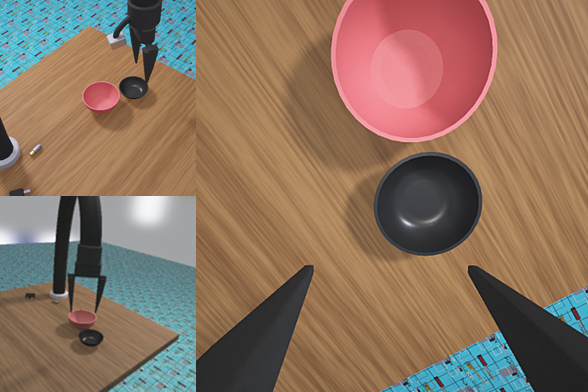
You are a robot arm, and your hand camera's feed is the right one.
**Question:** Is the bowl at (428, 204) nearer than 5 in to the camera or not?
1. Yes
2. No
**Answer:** 2.

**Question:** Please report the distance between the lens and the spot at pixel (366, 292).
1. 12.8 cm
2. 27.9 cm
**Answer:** 2.

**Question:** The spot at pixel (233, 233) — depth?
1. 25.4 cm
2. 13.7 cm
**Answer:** 1.

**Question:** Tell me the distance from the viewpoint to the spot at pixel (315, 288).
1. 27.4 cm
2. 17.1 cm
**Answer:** 1.

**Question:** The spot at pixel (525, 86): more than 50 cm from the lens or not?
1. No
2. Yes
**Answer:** 1.

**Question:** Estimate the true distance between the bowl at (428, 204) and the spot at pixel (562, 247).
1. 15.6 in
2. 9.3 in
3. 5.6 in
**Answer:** 3.

